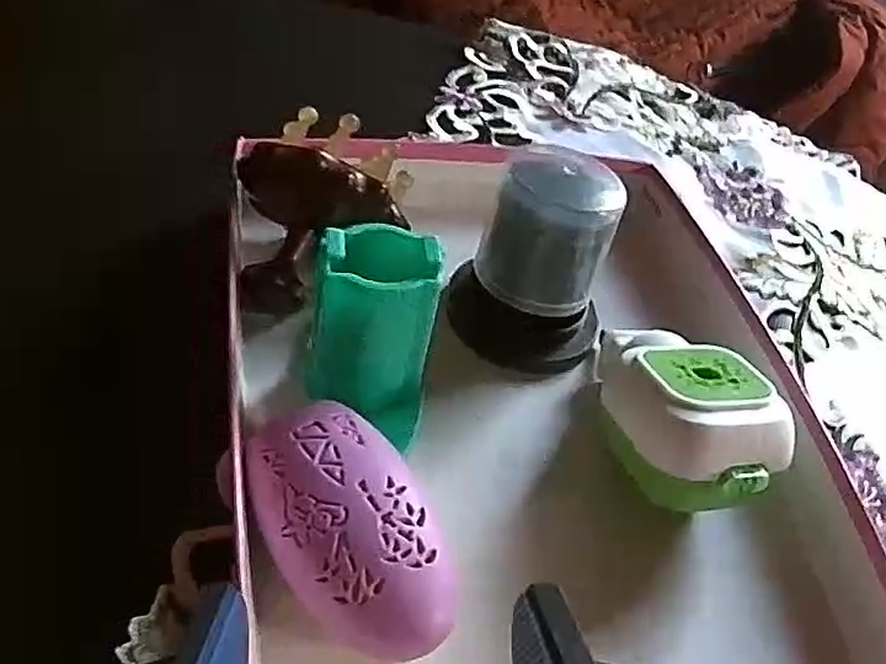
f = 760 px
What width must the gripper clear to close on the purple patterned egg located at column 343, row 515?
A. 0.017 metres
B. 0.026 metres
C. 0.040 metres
C
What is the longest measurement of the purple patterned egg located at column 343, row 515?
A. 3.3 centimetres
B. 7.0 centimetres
B
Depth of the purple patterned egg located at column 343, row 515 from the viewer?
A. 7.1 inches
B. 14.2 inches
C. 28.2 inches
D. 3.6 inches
A
